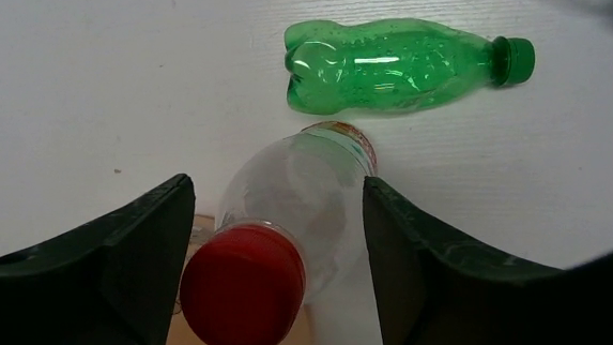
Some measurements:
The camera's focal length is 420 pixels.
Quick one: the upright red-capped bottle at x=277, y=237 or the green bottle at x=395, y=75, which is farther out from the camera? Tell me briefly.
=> Probably the green bottle.
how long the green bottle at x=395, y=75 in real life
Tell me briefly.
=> Roughly 6.2 inches.
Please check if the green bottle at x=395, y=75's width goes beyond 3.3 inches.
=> No.
